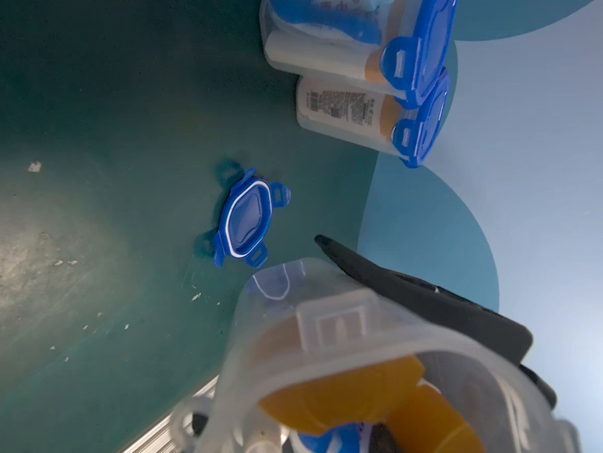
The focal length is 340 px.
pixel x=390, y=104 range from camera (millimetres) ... 331
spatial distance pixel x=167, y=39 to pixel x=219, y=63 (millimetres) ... 51
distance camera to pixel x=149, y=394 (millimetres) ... 331
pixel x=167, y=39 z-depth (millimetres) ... 229
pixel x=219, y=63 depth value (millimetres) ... 274
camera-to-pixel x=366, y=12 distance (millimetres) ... 261
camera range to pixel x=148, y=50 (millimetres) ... 220
